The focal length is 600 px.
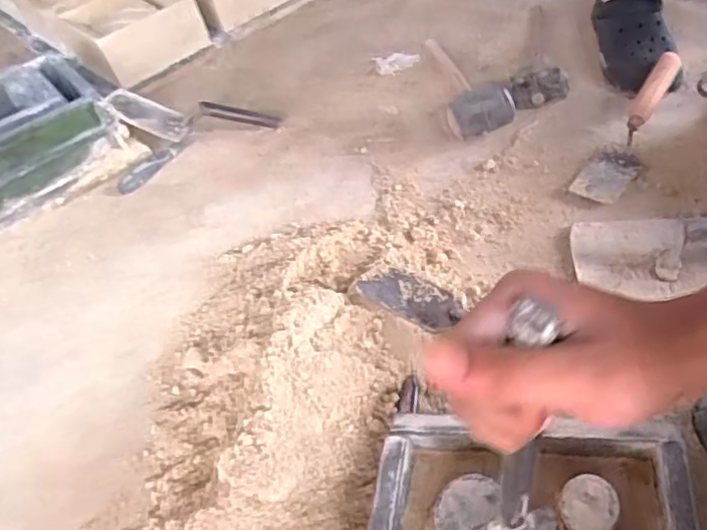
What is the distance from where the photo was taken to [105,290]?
2.810 ft

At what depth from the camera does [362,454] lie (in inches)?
23.18

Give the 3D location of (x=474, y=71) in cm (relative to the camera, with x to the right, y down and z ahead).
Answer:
(21.9, -34.9, 102.9)

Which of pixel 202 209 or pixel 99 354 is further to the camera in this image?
pixel 202 209

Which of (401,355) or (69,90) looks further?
(69,90)

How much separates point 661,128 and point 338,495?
67.1cm

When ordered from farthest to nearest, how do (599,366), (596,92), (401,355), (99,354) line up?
(596,92) → (99,354) → (401,355) → (599,366)

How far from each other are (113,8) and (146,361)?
0.710m

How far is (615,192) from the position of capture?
758 mm

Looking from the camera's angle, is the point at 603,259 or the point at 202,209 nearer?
the point at 603,259

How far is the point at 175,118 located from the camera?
1025 mm

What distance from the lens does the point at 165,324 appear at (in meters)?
0.810

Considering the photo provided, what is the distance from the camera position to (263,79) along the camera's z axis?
1.097 metres

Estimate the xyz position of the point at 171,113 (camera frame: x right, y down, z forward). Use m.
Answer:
(-0.290, -0.254, 1.029)

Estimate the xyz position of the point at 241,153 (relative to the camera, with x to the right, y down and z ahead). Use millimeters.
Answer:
(-170, -183, 986)

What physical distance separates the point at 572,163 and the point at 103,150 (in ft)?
2.312

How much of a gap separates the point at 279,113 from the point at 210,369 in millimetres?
484

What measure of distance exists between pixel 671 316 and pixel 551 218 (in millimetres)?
552

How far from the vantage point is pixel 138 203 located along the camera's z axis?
3.088ft

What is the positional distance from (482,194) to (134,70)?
27.36 inches

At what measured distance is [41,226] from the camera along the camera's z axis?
933 mm

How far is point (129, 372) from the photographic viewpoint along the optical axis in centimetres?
78.1

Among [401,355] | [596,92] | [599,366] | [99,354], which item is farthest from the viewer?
[596,92]
